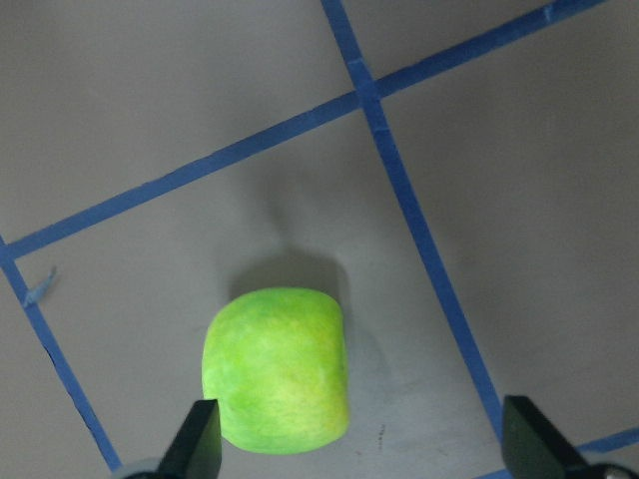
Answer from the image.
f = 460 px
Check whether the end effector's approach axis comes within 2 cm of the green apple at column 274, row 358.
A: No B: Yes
A
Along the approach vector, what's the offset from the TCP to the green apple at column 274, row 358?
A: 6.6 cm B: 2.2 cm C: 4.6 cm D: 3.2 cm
C
